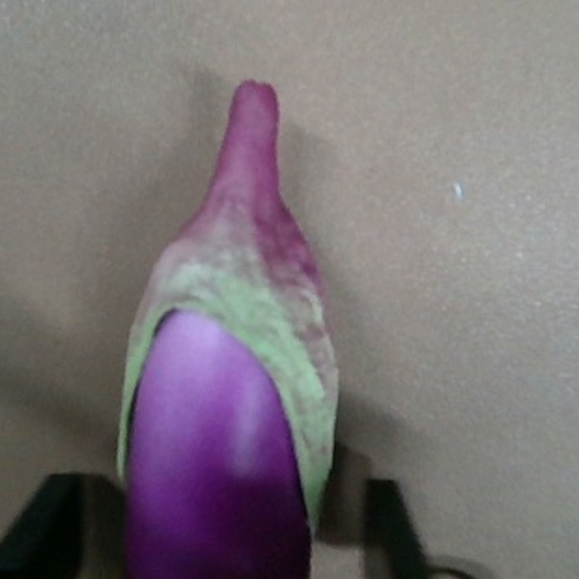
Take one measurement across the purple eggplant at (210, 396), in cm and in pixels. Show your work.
Actual size: about 3.5 cm
Edges: (126, 388), (334, 408)
Apparent size = sqrt((334 - 126)^2 + (408 - 388)^2) = 209 px
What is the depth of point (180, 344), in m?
0.113
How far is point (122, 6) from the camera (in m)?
0.135
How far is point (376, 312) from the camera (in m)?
0.144
